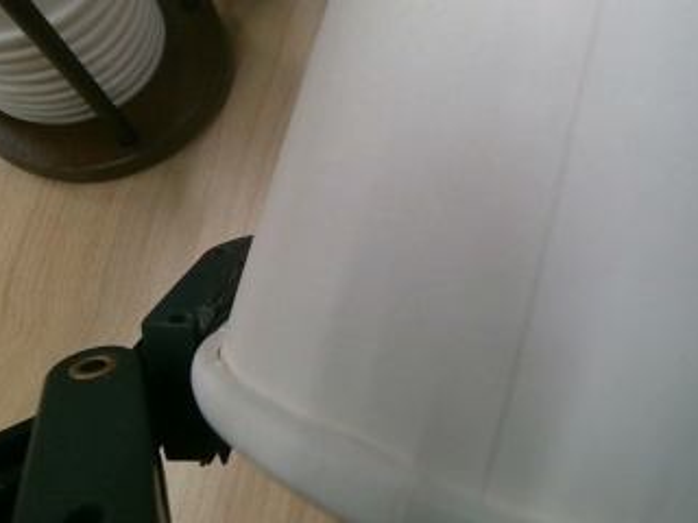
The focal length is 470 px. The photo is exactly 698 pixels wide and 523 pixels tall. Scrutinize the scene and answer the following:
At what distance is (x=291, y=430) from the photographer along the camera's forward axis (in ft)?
0.212

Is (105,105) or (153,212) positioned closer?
(105,105)

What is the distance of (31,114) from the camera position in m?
0.173

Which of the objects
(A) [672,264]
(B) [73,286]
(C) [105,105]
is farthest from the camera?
(B) [73,286]

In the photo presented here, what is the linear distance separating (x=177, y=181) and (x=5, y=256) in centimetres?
6.9

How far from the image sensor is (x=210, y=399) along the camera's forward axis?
72 mm

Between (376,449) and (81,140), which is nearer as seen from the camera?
(376,449)

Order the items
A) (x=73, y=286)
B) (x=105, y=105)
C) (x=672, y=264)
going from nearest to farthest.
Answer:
1. (x=672, y=264)
2. (x=105, y=105)
3. (x=73, y=286)

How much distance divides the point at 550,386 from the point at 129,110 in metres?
0.182

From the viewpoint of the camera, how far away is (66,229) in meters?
0.185

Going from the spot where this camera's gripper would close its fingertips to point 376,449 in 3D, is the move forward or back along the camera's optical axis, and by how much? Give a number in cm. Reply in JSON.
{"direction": "back", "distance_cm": 5.1}

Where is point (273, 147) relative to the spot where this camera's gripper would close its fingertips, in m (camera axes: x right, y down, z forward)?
(-0.046, -0.053, 0.083)

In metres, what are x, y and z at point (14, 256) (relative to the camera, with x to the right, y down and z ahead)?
(-0.126, -0.002, 0.182)

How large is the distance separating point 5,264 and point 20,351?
0.034 m

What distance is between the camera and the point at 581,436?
0.055m

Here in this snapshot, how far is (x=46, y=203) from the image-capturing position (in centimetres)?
18.7

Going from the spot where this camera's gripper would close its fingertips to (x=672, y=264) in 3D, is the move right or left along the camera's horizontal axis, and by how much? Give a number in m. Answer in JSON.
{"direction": "right", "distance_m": 0.023}

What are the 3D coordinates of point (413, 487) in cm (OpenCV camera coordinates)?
(0.8, 2.8, 5.8)

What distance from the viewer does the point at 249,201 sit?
18.9 cm

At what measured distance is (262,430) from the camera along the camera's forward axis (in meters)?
0.066

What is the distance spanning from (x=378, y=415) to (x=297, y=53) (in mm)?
184

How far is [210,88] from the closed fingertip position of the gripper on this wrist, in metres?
0.130

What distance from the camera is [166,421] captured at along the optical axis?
79mm

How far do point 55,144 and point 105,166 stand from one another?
0.067 feet

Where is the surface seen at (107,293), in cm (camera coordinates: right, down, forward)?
(-9.0, 1.2, 17.9)

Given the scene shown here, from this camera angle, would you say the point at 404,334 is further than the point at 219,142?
No
